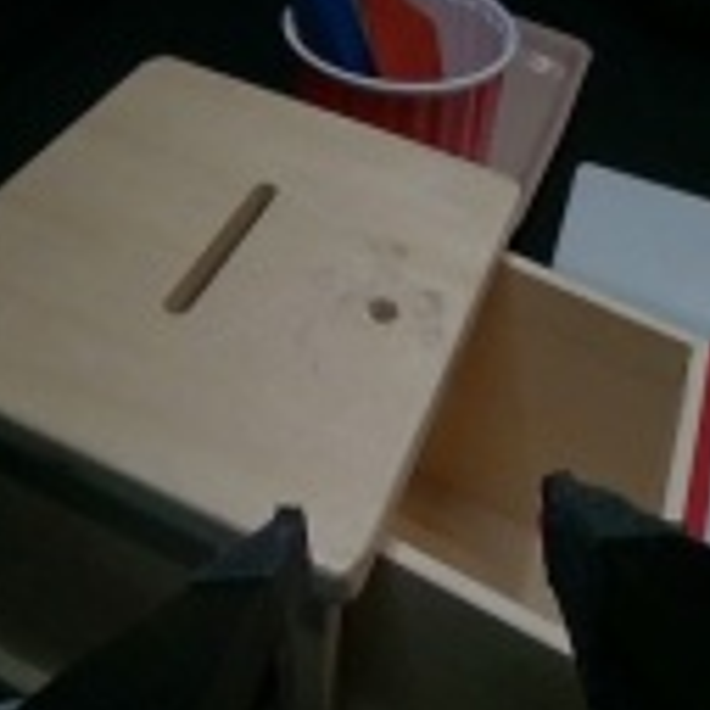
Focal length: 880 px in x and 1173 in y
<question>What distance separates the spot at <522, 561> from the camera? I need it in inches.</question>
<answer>10.4</answer>
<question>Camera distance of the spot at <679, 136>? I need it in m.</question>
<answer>0.466</answer>
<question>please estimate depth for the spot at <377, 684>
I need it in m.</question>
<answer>0.197</answer>
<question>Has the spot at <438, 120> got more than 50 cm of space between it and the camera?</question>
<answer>No</answer>
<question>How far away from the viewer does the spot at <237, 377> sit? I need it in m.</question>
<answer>0.189</answer>
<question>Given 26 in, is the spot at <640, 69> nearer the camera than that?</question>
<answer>Yes</answer>
